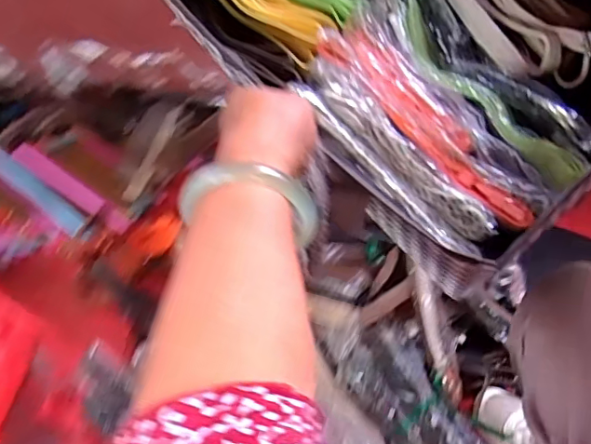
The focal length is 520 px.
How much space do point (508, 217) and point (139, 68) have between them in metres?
1.06

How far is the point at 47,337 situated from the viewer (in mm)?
970

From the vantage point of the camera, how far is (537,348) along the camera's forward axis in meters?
0.41

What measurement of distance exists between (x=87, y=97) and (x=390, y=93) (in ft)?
3.30

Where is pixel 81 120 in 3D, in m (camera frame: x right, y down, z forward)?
(-0.451, -0.221, 1.245)

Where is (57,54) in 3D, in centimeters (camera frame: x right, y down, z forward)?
(-51.8, -37.7, 129.5)

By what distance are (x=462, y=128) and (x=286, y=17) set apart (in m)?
0.19

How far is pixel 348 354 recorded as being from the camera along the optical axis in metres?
0.72

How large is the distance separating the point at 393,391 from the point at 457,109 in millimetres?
423

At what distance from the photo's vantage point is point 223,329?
232 millimetres

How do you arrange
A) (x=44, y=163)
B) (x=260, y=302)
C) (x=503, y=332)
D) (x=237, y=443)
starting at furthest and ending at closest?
(x=44, y=163) → (x=503, y=332) → (x=260, y=302) → (x=237, y=443)

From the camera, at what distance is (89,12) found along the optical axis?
1.20 meters

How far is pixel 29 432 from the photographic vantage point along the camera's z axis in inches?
33.69

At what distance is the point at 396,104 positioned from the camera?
42.6 cm

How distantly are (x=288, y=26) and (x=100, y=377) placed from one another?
2.056 ft

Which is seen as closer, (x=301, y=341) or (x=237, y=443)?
(x=237, y=443)

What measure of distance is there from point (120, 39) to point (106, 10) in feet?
0.23

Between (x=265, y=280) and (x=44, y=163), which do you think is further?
(x=44, y=163)

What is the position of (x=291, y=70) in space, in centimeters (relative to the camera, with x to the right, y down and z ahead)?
(0.1, -13.2, 46.4)

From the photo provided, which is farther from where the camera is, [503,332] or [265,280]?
[503,332]

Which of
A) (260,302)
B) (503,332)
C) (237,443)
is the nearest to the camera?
(237,443)

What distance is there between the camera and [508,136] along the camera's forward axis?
0.39 meters

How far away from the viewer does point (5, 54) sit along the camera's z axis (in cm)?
133.0
